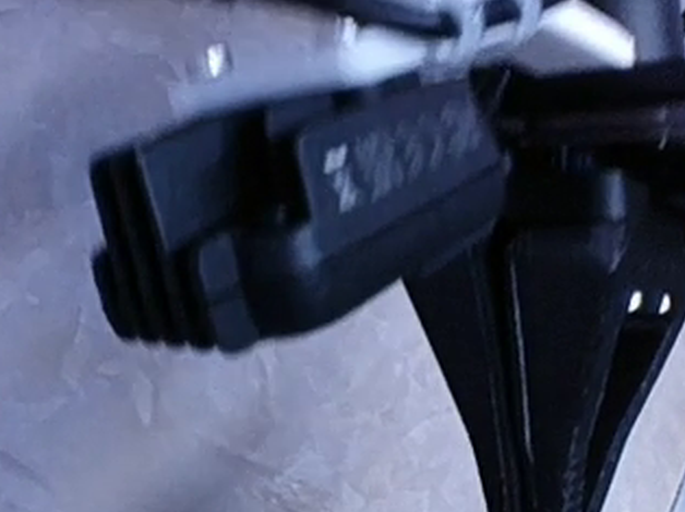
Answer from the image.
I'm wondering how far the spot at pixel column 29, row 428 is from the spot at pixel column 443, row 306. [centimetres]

approx 16 centimetres

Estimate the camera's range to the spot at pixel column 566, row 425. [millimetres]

Depth: 139 millimetres.

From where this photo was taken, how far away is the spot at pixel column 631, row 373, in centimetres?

Roughly 16 centimetres.

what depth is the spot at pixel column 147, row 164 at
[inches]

Maybe 3 inches.

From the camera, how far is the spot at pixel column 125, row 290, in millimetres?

That's 88 millimetres.

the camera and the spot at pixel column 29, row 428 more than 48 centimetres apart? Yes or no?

no

